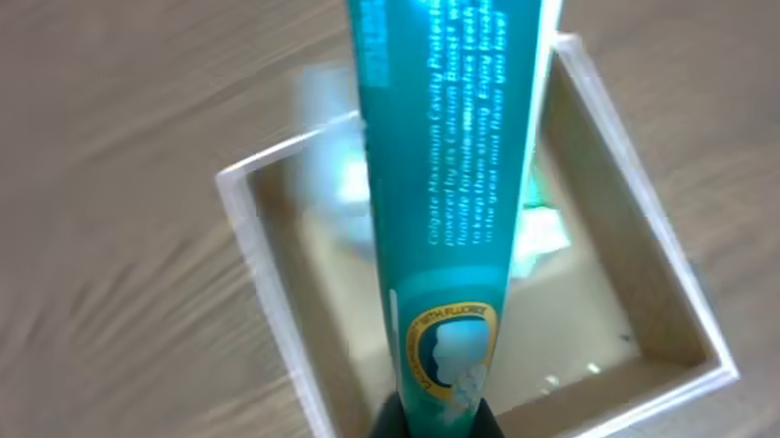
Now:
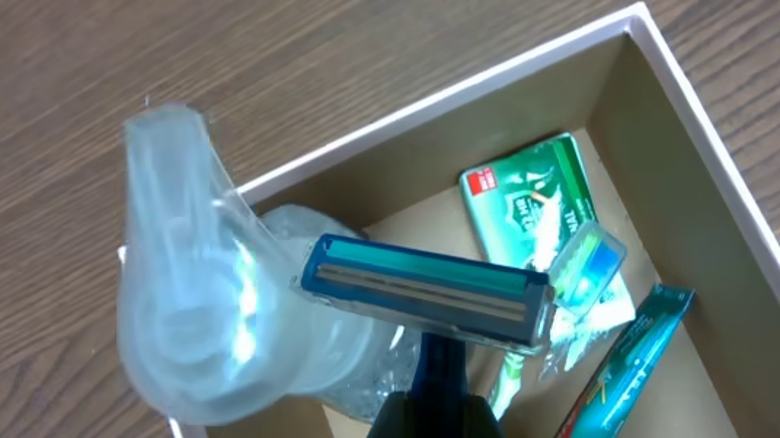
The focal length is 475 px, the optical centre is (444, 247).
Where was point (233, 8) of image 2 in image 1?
[264, 13]
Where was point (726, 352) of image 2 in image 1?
[619, 259]
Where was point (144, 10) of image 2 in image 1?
[189, 11]
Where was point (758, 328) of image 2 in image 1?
[630, 227]
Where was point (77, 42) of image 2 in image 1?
[130, 33]
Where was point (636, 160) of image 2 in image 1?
[562, 131]
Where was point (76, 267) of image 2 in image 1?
[129, 211]
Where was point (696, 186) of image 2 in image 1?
[593, 140]
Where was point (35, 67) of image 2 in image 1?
[92, 51]
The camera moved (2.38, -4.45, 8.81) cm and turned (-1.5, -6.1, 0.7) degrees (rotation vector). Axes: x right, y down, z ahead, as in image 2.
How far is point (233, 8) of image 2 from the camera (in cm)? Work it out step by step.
Same point in image 1: (264, 13)
Lens distortion: small
Without the rotation = (264, 13) rotated by (1.5, 6.1, -0.7) degrees = (315, 8)
Disparity in x = 315 − 233 = 82 px
Pixels from centre = 315 − 444 = -129 px
Depth = (focal length × move right − pixels from centre × move ahead) ÷ disparity = (475 × 2.38 − (-129) × 8.81) ÷ 82 = (1130.5 − (-1136.49)) ÷ 82 = 2266.99 ÷ 82 = 27.6 cm
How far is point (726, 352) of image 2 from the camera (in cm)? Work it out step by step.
Same point in image 1: (619, 259)
Lens distortion: small
Without the rotation = (619, 259) rotated by (1.5, 6.1, -0.7) degrees = (679, 244)
Disparity in y = 244 − 352 = -108 px
Pixels from centre = 244 − 247 = -3 px
Depth = (focal length × move down − pixels from centre × move ahead) ÷ disparity = (475 × (-4.45) − (-3) × 8.81) ÷ (-108) = (-2113.75 − (-26.43)) ÷ (-108) = -2087.32 ÷ (-108) = 19.3 cm
